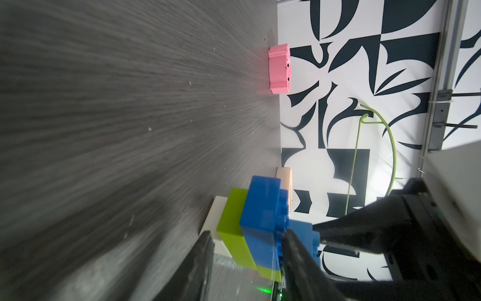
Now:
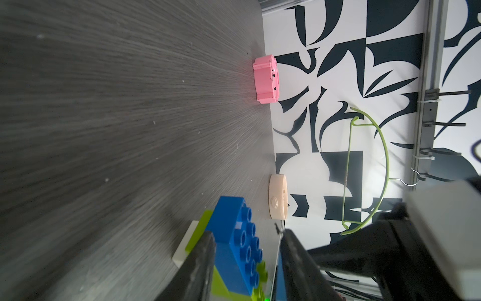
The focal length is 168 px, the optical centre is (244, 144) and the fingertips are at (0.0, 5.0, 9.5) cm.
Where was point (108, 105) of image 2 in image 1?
[154, 52]
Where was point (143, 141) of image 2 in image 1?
[181, 99]
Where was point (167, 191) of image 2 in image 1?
[198, 157]
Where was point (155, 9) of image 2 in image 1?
out of view
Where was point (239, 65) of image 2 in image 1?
[258, 49]
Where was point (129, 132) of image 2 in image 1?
[170, 86]
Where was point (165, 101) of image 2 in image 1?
[199, 65]
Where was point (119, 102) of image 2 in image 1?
[162, 51]
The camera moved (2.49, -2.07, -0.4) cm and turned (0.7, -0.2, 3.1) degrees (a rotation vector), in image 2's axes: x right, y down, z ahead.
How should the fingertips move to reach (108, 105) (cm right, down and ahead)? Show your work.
Match in image 1: (154, 52)
Lens distortion: small
With the camera's turn undone = (154, 52) rotated by (-0.7, 0.2, -3.1) degrees = (151, 60)
Shift in y = 60 - 105 = -45 px
Pixels from centre = 60 - 144 = -84 px
Depth = (focal length · move down - pixels from centre · move ahead) / shift = (168 · (-2.07) - (-84) · (-0.4)) / (-45) = (-347.76 - 33.6) / (-45) = -381.36 / (-45) = 8.5 cm
Right of the camera ≈ -6.9 cm
Down from the camera ≈ -1.8 cm
From the fingertips = (right, down, depth) - fingertips = (-6.9, -1.8, 8.5) - (0.0, 5.0, 9.5) = (-6.9, -6.8, -1.0) cm
Is that point where the fingertips would close? no
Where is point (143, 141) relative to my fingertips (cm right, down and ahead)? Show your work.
Match in image 1: (181, 99)
Lens distortion: small
With the camera's turn undone = (181, 99) rotated by (-0.7, 0.2, -3.1) degrees = (180, 105)
Shift in x = 180 - 143 = 37 px
Pixels from centre = 180 - 244 = -64 px
Depth = (focal length · move right - pixels from centre · move ahead) / shift = (168 · 2.49 - (-64) · (-0.4)) / 37 = (418.32 - 25.6) / 37 = 392.72 / 37 = 10.6 cm
Right of the camera = (x - centre x) · depth / focal length = (143 - 244) · 10.6 / 168 = -6.4 cm
Down from the camera = (y - centre y) · depth / focal length = (141 - 144) · 10.6 / 168 = -0.2 cm
From the fingertips = (right, down, depth) - fingertips = (-6.4, -0.2, 10.6) - (0.0, 5.0, 9.5) = (-6.4, -5.2, 1.1) cm
Is that point where the fingertips would close? no
